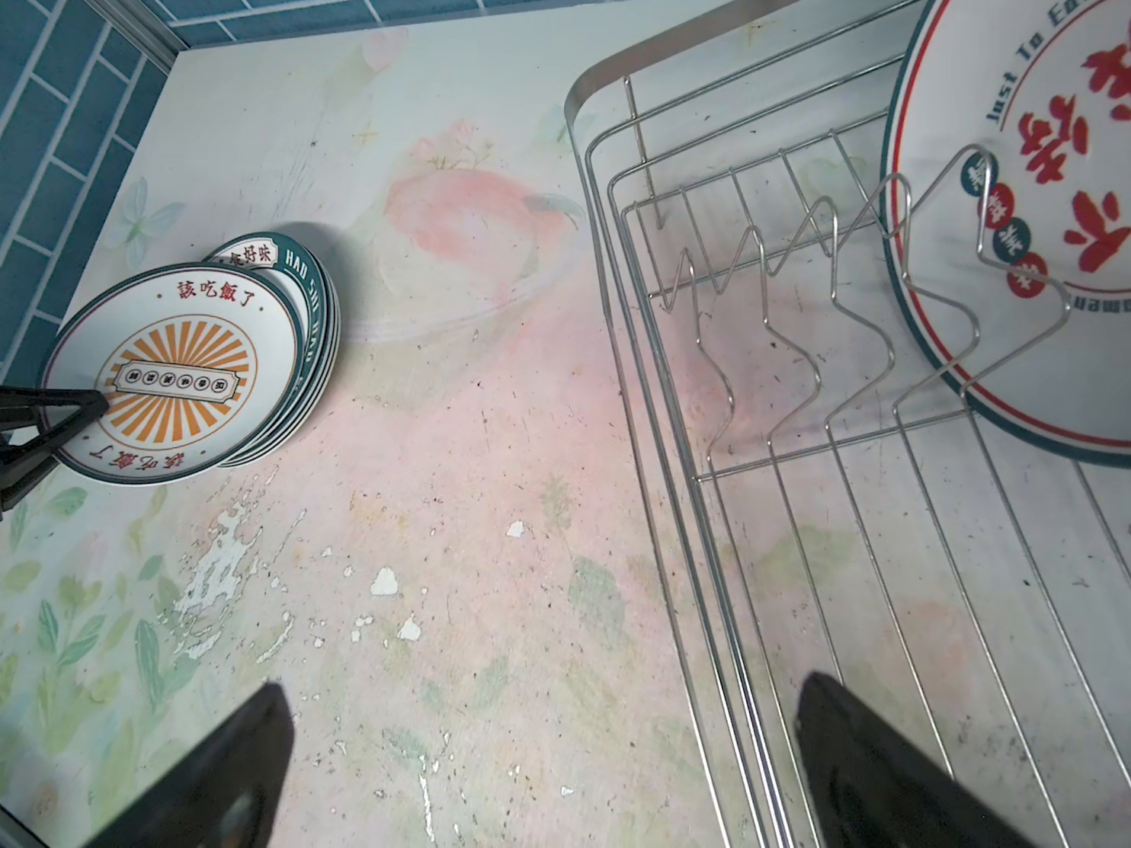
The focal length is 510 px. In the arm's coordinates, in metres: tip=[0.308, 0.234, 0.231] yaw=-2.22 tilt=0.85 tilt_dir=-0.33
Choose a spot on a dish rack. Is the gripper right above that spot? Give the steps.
Dish rack: at (1021, 592)
Going straight down, the gripper lands at: (662, 633)
Error right in the picture: about 0.170 m
Error up in the picture: about 0.019 m
Picture right, in the arm's axes = (cos(yaw), sin(yaw)) = (cos(-2.22), sin(-2.22)) = (-0.605, -0.797)
Picture up, in the arm's axes = (-sin(yaw), cos(yaw)) = (0.797, -0.605)
Move = error right * picture right + error up * picture up = 0.170 * (-0.605, -0.797) + 0.019 * (0.797, -0.605) = (-0.088, -0.147) m
New position = tip + move = (0.308, 0.234) + (-0.088, -0.147) = (0.220, 0.087) m
Distance to move = sqrt((-0.088)^2 + (-0.147)^2) = 0.171 m
Lined up (within 0.02 m)? 0.171 >= 0.02, so no
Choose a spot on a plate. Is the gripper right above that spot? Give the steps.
Plate: at (183, 341)
Going straight down, the gripper lands at: (662, 633)
Error right in the picture: about -0.361 m
Error up in the picture: about 0.206 m
Picture right, in the arm's axes = (cos(yaw), sin(yaw)) = (cos(-2.22), sin(-2.22)) = (-0.605, -0.797)
Picture up, in the arm's axes = (-sin(yaw), cos(yaw)) = (0.797, -0.605)
Move = error right * picture right + error up * picture up = -0.361 * (-0.605, -0.797) + 0.206 * (0.797, -0.605) = (0.383, 0.163) m
New position = tip + move = (0.308, 0.234) + (0.383, 0.163) = (0.691, 0.397) m
Distance to move = sqrt(0.383^2 + 0.163^2) = 0.416 m
Lined up (within 0.02 m)? 0.416 >= 0.02, so no
